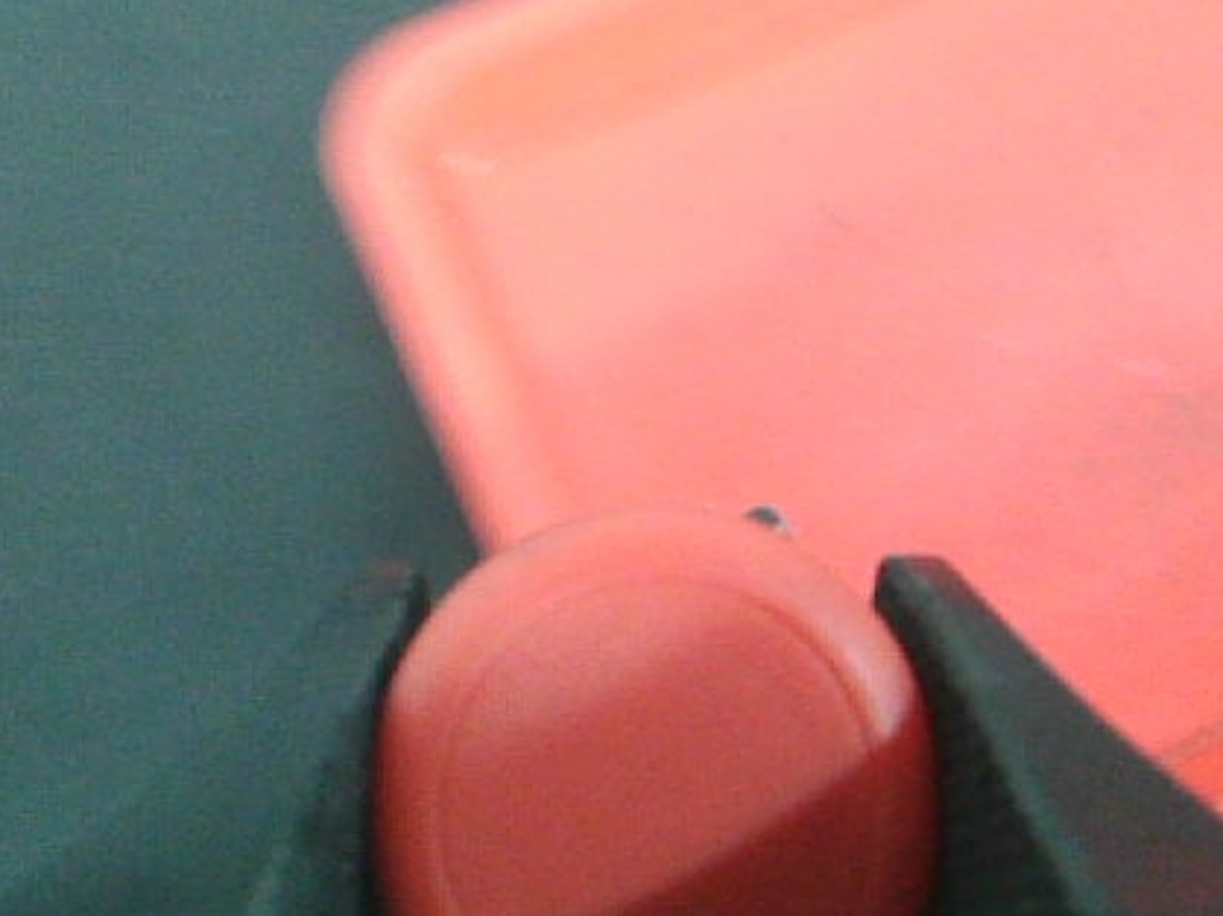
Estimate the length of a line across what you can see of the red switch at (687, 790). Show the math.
Actual size ≈ 3.3 cm
Edge pixels: (375, 790), (931, 790)
Size in the image = 931 - 375 = 556 px
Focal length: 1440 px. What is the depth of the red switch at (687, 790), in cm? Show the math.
Depth = focal length · actual size / size in the image = 1440 · 3.3 / 556 = 8.5 cm
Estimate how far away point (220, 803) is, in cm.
8.1
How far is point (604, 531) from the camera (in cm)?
9.9
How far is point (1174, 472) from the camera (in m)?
0.34
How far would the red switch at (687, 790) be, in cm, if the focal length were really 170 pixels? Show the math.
Depth = focal length · actual size / size in the image = 170 · 3.3 / 556 = 1.0 cm
